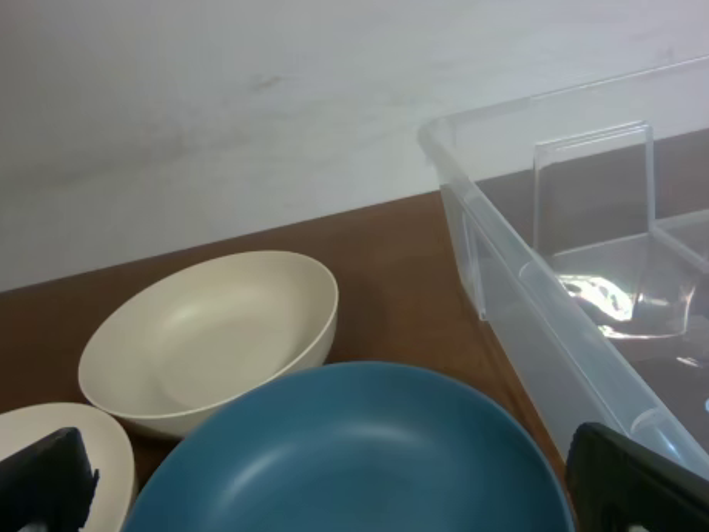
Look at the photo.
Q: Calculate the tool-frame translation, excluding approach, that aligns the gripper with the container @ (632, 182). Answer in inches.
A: 9.7in right; 1.6in down
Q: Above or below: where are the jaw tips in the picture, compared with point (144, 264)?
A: below
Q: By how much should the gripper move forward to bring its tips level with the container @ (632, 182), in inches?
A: 13.2in
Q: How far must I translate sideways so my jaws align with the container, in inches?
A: 9.7in right
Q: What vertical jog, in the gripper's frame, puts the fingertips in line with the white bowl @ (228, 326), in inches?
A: 6.6in down
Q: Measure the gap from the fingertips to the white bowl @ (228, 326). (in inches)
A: 14.5in
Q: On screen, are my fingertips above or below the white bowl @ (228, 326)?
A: below
